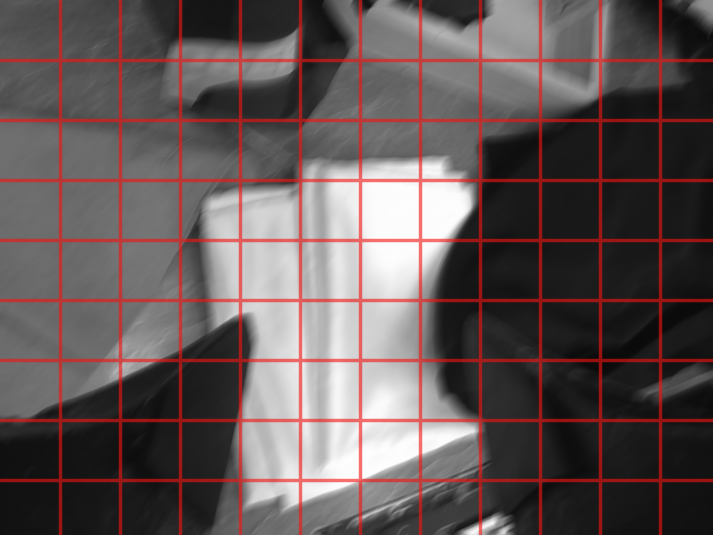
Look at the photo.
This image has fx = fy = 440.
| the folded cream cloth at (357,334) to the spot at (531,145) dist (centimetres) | 26.3 |
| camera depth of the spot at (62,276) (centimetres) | 28.1 |
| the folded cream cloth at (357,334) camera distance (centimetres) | 33.8 |
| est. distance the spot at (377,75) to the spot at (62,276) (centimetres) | 28.7 |
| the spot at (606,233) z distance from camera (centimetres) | 38.6 |
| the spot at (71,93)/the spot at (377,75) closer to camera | spot at (71,93) |
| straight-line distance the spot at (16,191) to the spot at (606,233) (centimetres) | 45.3 |
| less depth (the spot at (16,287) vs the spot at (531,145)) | spot at (16,287) |
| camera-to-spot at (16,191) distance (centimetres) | 27.3 |
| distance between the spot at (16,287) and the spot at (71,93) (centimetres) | 13.4 |
